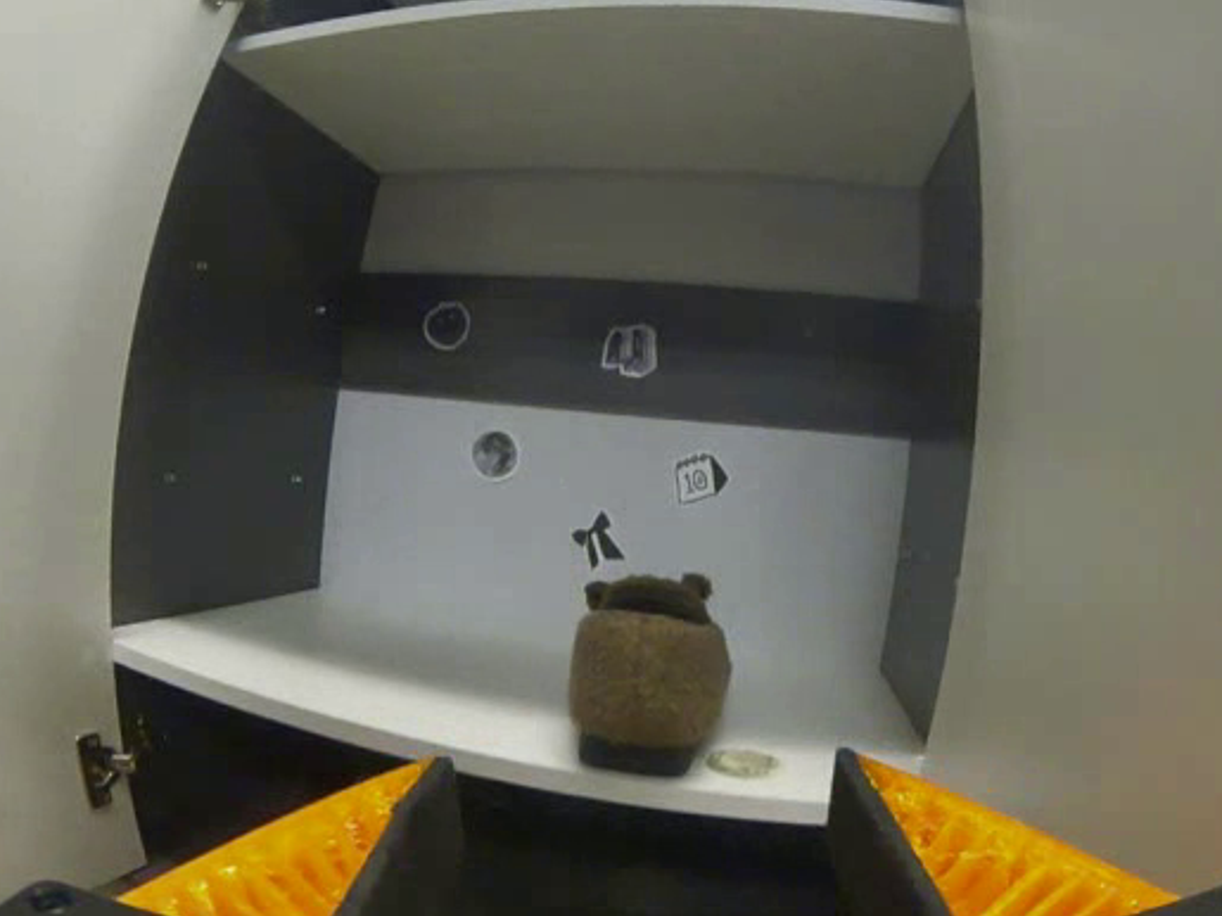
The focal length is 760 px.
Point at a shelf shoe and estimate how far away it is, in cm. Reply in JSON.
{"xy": [648, 677], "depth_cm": 33.1}
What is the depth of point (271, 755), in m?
0.523
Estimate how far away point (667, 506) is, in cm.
59.0
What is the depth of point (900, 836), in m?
0.105
